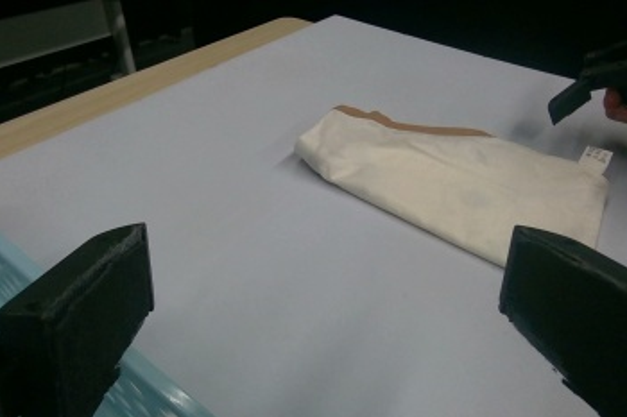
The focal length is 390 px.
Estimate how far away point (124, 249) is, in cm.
8.0
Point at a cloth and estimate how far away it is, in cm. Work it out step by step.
Location: (459, 179)
Edges: (309, 166), (601, 216)
Size in pixels = √((601 − 309)² + (216 − 166)²) = 296 px
True size ≈ 22.8 cm
Distance from the camera = focal length × true size / size in pixels = 390 × 22.8 / 296 = 30.0 cm
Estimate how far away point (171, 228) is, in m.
0.283
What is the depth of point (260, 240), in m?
0.278
